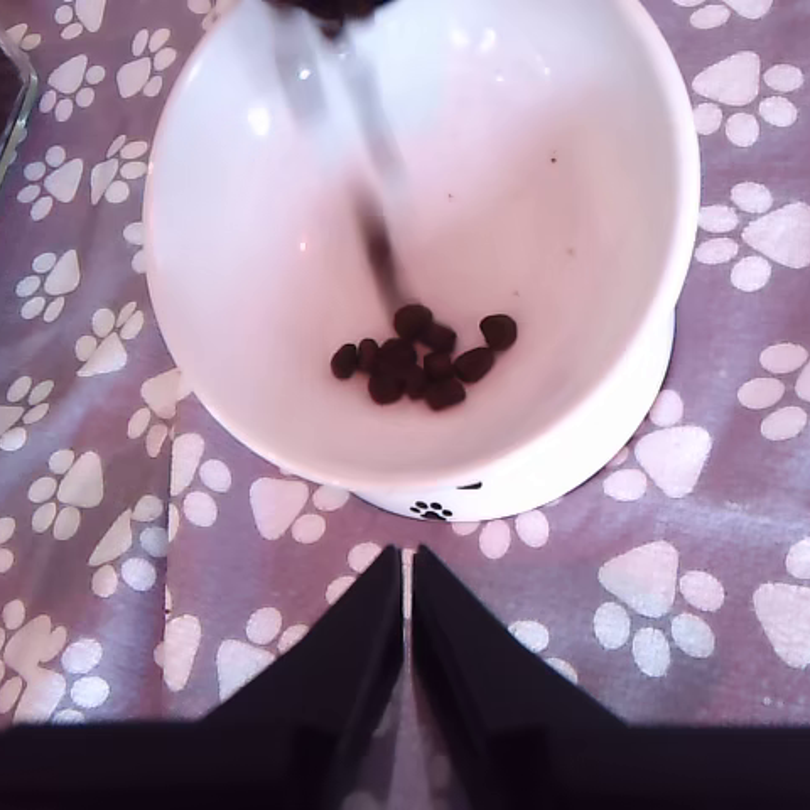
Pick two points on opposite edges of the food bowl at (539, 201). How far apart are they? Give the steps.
Actual span ≈ 12.7 cm
Edge pixels: (149, 260), (687, 260)
Apparent span = 687 - 149 = 538 px
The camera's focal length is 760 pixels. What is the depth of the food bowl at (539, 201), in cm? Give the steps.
Distance from the camera = focal length · actual span / apparent span = 760 · 12.7 / 538 = 17.9 cm
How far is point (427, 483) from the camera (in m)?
0.17
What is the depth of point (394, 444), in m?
0.18
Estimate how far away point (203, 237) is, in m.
0.20
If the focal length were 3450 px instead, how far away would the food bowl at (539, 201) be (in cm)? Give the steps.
Distance from the camera = focal length · actual span / apparent span = 3450 · 12.7 / 538 = 81.4 cm
